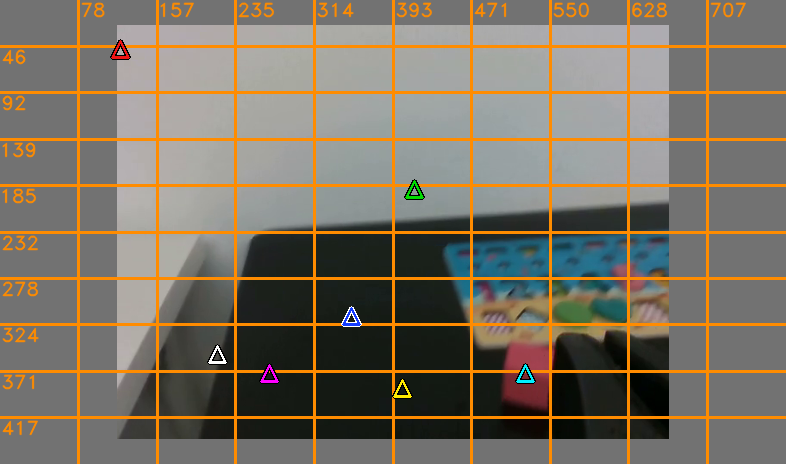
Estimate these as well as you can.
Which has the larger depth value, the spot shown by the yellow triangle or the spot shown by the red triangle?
The spot shown by the red triangle
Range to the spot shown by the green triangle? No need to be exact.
Roughly 71 centimeters
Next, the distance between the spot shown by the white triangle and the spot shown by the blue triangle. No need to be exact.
Roughly 35 centimeters
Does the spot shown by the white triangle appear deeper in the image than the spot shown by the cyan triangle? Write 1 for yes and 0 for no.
1
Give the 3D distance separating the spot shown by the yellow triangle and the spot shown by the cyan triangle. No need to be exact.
Roughly 10 centimeters
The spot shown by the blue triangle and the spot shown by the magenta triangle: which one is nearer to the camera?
The spot shown by the magenta triangle
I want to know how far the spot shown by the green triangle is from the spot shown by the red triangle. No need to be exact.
Roughly 38 centimeters
